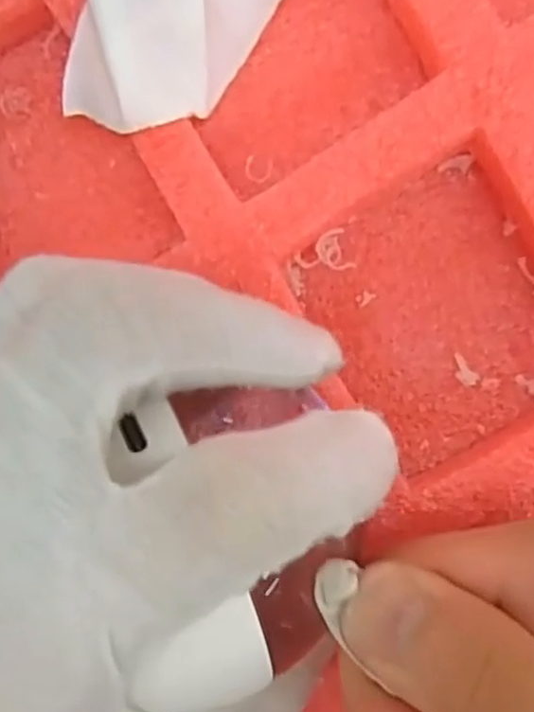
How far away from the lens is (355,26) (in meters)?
0.18

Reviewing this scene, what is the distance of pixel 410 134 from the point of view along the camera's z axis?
17.2 cm

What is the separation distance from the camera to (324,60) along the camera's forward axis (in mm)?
186

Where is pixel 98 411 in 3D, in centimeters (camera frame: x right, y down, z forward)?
(-2.4, 0.8, 10.4)

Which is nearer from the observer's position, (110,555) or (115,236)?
(110,555)

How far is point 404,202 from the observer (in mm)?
186

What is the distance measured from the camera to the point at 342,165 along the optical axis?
0.17 m

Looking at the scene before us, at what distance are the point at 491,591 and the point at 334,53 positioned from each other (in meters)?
0.13

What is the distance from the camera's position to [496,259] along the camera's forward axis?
18.5cm

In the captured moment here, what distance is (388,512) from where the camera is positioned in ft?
0.57

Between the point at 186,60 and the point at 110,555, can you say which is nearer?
the point at 110,555

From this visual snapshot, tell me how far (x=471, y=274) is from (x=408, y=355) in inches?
1.00

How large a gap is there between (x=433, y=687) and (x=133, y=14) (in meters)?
0.15

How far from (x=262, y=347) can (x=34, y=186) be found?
0.10 meters

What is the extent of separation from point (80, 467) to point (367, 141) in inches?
4.22

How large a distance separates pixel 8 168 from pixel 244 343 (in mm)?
103

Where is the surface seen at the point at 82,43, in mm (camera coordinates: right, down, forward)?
(-42, -69, 174)

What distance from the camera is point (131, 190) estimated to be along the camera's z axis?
18.9 centimetres

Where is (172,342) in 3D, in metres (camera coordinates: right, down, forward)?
(-0.014, -0.001, 0.109)

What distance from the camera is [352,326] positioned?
0.612ft
